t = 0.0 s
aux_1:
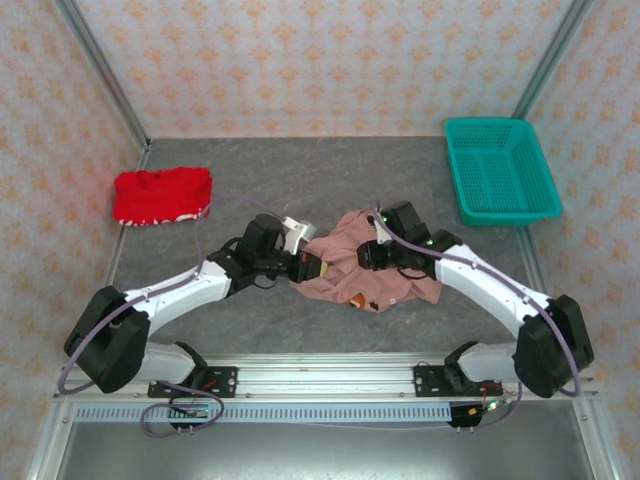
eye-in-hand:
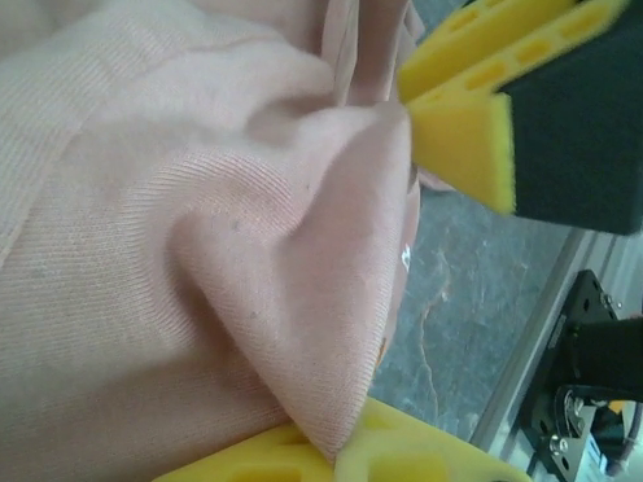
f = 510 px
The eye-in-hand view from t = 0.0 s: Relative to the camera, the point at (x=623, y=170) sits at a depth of 12.0 centimeters.
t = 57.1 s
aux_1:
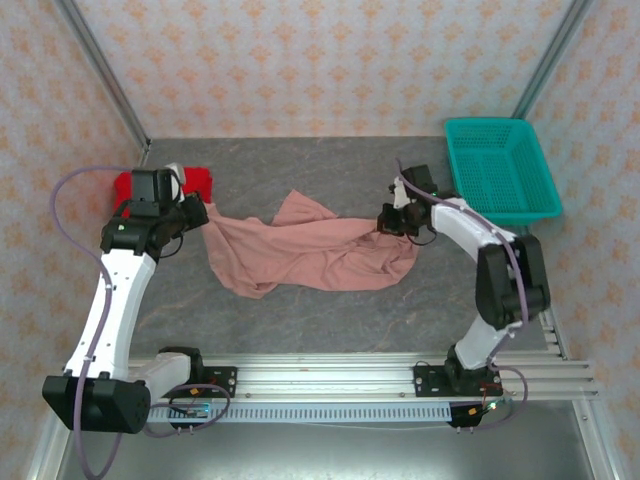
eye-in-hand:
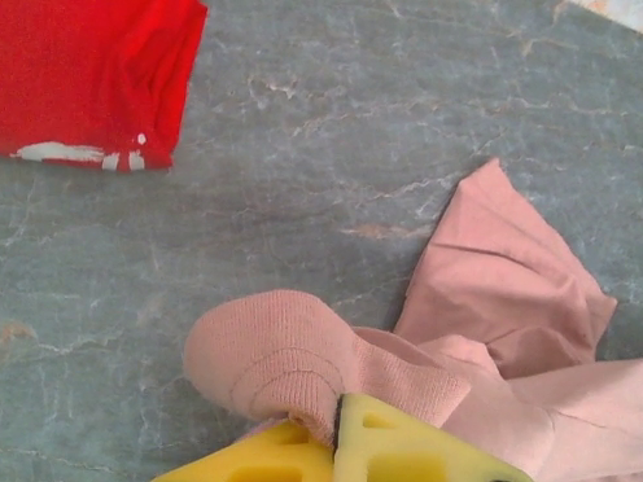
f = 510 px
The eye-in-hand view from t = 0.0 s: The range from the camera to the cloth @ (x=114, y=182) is 7.9 centimeters.
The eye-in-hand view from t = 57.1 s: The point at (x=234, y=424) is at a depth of 31.8 centimeters.
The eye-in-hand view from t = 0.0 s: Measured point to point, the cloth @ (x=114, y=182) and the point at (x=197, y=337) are 2.8 centimeters apart.
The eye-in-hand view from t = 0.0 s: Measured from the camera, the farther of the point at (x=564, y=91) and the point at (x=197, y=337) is the point at (x=564, y=91).
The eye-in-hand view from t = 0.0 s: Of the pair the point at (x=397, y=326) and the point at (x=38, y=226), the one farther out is the point at (x=397, y=326).
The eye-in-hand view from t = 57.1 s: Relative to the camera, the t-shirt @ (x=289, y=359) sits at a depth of 8.7 centimeters.
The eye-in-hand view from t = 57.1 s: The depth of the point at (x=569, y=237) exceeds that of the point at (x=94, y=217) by 11.1 centimeters.
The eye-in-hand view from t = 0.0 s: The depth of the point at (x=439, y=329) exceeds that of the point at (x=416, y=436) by 25.2 centimeters.
